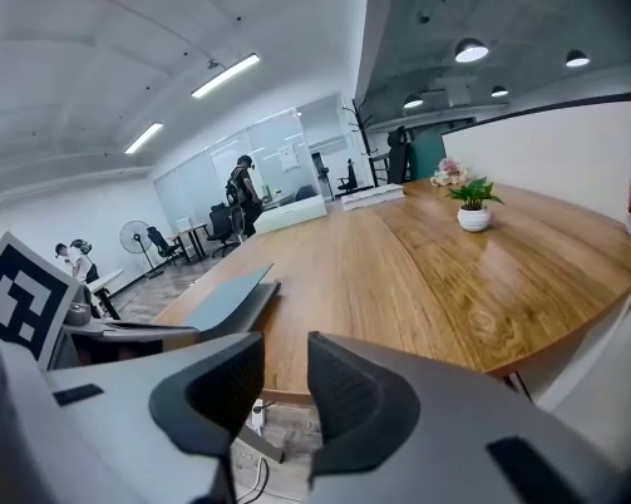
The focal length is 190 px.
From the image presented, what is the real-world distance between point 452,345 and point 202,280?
54.6cm

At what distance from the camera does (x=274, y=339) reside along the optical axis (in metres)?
0.22

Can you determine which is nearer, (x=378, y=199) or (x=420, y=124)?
(x=378, y=199)

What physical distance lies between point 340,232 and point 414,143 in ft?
4.10

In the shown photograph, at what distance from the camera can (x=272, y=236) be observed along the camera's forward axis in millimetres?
695

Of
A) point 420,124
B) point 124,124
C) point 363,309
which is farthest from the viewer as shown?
point 420,124

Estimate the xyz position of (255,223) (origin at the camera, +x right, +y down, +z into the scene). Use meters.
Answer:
(-0.259, -0.122, 0.784)

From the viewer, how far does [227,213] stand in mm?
3725

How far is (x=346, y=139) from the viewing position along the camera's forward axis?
139.57 inches

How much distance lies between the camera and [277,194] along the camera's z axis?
133.41 inches

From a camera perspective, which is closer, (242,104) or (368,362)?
(368,362)

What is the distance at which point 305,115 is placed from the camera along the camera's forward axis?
3.30 metres

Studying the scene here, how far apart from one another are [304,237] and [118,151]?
5.71 m

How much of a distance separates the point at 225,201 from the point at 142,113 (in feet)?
8.93

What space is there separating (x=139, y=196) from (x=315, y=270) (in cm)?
568.0

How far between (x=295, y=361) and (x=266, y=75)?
4.34 meters

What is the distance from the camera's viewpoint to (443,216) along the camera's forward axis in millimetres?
416

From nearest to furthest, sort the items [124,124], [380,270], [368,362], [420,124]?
[368,362], [380,270], [124,124], [420,124]

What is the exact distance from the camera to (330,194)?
4.26 meters

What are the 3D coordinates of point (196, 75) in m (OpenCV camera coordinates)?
(-2.027, -3.177, 2.174)

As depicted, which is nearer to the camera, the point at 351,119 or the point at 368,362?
the point at 368,362

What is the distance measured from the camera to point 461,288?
0.21 metres

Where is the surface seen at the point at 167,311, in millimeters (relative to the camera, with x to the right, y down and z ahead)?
(-327, 141, 342)
